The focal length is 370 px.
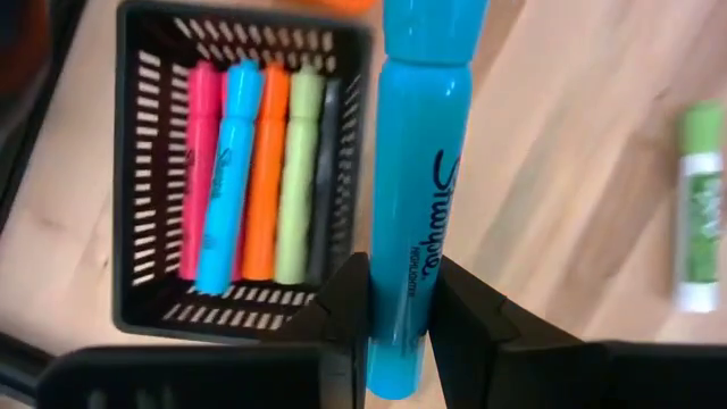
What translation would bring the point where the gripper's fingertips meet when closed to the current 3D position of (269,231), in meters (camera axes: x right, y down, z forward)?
(-0.063, -0.006, 0.093)

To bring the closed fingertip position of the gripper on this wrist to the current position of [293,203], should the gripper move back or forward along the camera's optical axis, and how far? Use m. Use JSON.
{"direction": "forward", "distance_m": 0.092}

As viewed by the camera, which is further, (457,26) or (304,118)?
(304,118)

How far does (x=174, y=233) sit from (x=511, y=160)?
0.20m

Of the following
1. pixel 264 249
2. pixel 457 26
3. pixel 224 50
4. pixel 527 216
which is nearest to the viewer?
pixel 457 26

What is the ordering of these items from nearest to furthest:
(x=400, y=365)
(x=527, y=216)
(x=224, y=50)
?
1. (x=400, y=365)
2. (x=224, y=50)
3. (x=527, y=216)

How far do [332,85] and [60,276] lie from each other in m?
0.21

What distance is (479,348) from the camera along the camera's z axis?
6.3cm

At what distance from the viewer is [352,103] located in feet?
0.62

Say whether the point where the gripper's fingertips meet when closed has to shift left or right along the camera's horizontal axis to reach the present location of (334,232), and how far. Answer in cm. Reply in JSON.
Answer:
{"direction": "left", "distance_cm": 2.8}

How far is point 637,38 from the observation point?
209 mm

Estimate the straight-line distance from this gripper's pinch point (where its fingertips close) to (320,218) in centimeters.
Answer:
10.5

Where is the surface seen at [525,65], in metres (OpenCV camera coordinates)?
(0.092, -0.083, 0.212)

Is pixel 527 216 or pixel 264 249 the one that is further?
pixel 527 216

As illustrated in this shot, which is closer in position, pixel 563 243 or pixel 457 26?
pixel 457 26

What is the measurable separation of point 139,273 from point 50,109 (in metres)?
0.12

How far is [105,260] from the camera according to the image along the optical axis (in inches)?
8.90

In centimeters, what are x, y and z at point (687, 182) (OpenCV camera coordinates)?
(18.5, -1.5, 20.9)

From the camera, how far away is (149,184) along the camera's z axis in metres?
0.18

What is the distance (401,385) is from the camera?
9.6 centimetres

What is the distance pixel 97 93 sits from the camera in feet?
0.70

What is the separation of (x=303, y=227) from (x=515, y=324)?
153 mm

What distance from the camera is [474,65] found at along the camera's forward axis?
0.21m

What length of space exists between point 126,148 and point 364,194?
0.404ft

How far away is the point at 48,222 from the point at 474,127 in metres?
0.26

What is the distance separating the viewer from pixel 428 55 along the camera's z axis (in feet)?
0.21

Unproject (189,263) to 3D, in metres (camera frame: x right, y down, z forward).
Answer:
(-0.096, 0.030, 0.200)
